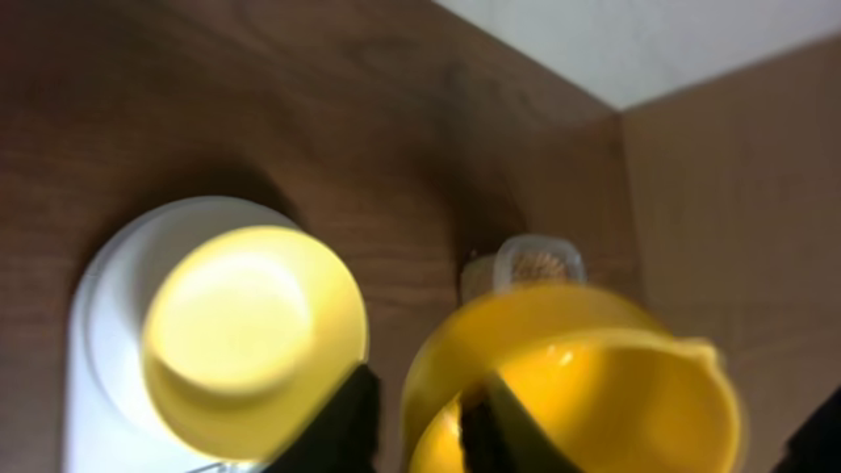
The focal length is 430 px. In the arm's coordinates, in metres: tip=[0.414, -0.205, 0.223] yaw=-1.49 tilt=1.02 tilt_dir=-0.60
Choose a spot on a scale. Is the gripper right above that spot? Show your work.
Scale: pixel (118, 438)
Going straight down, the gripper lands at: (167, 364)
Gap right in the image: about -0.010 m
Gap up in the image: about -0.037 m
Image right, in the arm's axes = (cos(yaw), sin(yaw)) = (cos(-1.49), sin(-1.49)) = (0.081, -0.997)
Image up, in the arm's axes = (-sin(yaw), cos(yaw)) = (0.997, 0.081)
Move = gap right * image right + gap up * image up = -0.010 * (0.081, -0.997) + (-0.037) * (0.997, 0.081) = (-0.038, 0.007) m
New position = tip + move = (0.414, -0.205) + (-0.038, 0.007) = (0.376, -0.198) m
Length of the move = sqrt((-0.038)^2 + 0.007^2) = 0.039 m
Lined up (within 0.02 m)? 0.039 >= 0.02, so no
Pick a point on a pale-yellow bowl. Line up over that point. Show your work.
Pale-yellow bowl: pixel (255, 329)
Going straight down, the gripper lands at: (167, 364)
Gap right in the image: about 0.046 m
Gap up in the image: about 0.020 m
Image right, in the arm's axes = (cos(yaw), sin(yaw)) = (cos(-1.49), sin(-1.49)) = (0.081, -0.997)
Image up, in the arm's axes = (-sin(yaw), cos(yaw)) = (0.997, 0.081)
Move = gap right * image right + gap up * image up = 0.046 * (0.081, -0.997) + 0.020 * (0.997, 0.081) = (0.024, -0.044) m
New position = tip + move = (0.414, -0.205) + (0.024, -0.044) = (0.438, -0.249) m
Length of the move = sqrt(0.024^2 + (-0.044)^2) = 0.050 m
Already lined up (within 0.02 m)? 0.050 >= 0.02, so no
